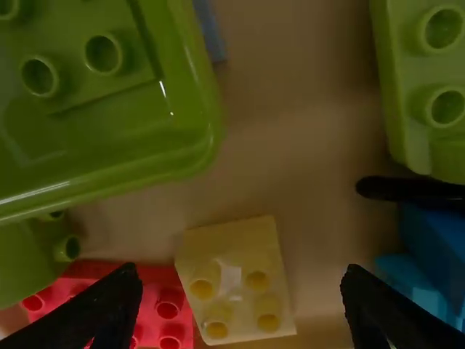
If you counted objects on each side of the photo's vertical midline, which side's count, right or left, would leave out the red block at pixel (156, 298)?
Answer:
Right
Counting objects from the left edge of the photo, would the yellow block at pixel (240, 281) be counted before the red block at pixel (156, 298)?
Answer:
No
